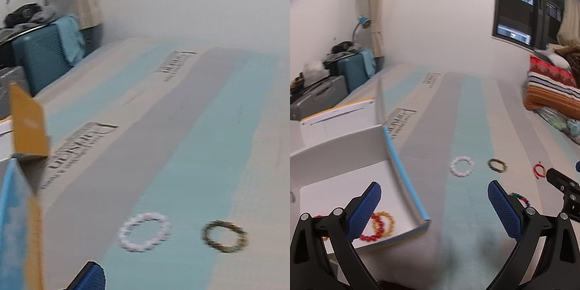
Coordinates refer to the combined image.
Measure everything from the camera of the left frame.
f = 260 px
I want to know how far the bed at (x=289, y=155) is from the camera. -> 47.7 centimeters
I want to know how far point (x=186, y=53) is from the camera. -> 105.4 centimeters
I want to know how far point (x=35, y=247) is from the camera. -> 34.4 centimeters
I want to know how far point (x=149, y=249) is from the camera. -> 33.7 centimeters
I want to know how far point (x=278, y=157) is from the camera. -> 47.6 centimeters
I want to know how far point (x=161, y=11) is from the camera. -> 115.5 centimeters
